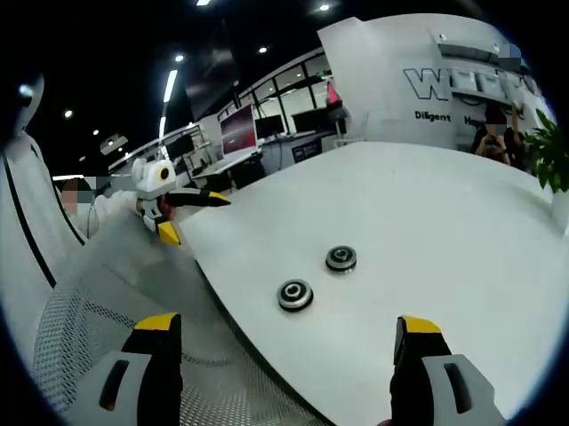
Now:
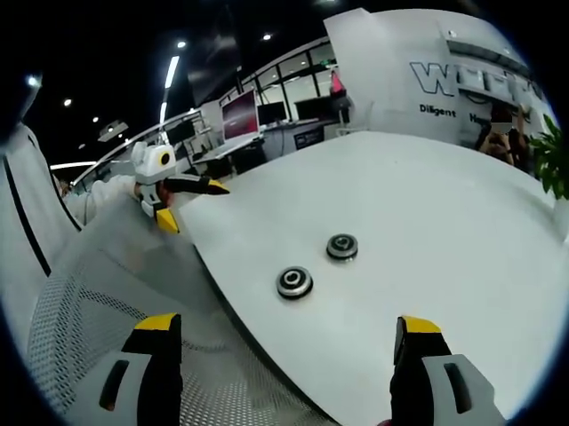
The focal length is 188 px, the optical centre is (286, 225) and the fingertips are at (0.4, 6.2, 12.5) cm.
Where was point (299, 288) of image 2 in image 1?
[299, 300]
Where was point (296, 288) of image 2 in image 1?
[297, 301]
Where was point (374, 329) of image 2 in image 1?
[373, 338]
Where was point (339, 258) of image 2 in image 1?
[338, 270]
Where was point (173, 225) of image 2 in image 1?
[175, 238]
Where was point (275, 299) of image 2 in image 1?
[276, 311]
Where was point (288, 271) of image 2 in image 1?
[289, 284]
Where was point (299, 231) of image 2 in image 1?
[298, 244]
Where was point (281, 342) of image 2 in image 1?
[283, 352]
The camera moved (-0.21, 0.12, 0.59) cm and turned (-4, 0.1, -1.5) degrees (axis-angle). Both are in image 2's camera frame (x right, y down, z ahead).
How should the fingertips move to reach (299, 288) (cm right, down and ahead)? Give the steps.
Match in image 1: (299, 300)
Lens distortion: small
Corrected for the turn = (299, 300) rotated by (4, -0.1, 1.5) degrees = (297, 285)
Parallax in y = 285 − 288 = -3 px, too small to triangulate
Depth by eye ≈ 20.0 cm
Right of the camera ≈ 1.4 cm
Down from the camera ≈ 7.0 cm
Offset = (right, down, depth) − fingertips = (1.4, 7.0, 20.0) − (0.4, 6.2, 12.5) = (1.0, 0.8, 7.5) cm
Between the fingers? no
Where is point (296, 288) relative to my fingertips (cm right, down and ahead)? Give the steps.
Match in image 1: (297, 301)
Lens distortion: small
Corrected for the turn = (297, 301) rotated by (4, -0.1, 1.5) degrees = (295, 286)
Parallax in y = 286 − 288 = -2 px, too small to triangulate
Depth by eye ≈ 20.0 cm
Right of the camera ≈ 1.1 cm
Down from the camera ≈ 7.0 cm
Offset = (right, down, depth) − fingertips = (1.1, 7.0, 20.0) − (0.4, 6.2, 12.5) = (0.7, 0.8, 7.5) cm
Between the fingers? no
